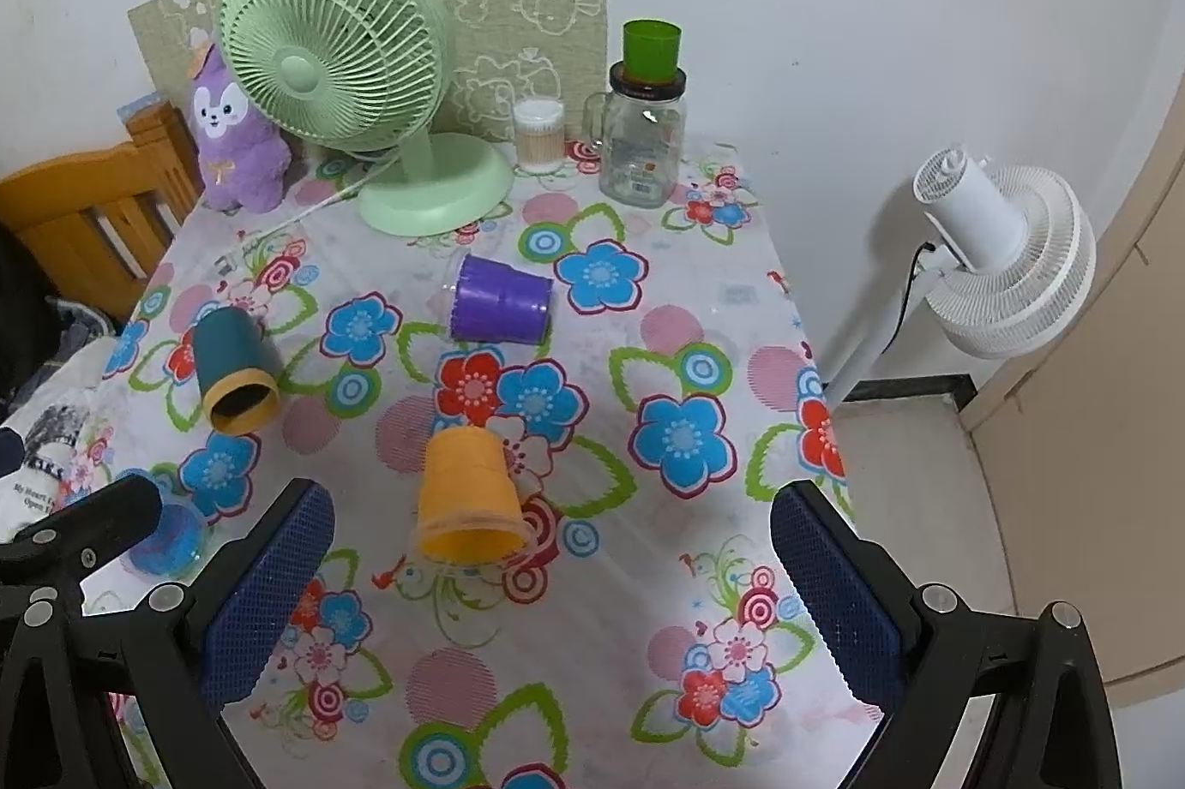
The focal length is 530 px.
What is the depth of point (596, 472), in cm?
36.5
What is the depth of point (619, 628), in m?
0.30
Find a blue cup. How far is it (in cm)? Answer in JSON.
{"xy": [170, 541], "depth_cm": 32.3}
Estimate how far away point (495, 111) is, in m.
0.60
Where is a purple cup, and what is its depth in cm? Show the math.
Pixel: (502, 301)
Edge pixels: (453, 296), (551, 311)
Size in pixels = √((551 - 453)² + (311 - 296)²) = 99 px
True size ≈ 7.5 cm
Distance from the camera = focal length · true size / size in pixels = 530 · 7.5 / 99 = 40.2 cm
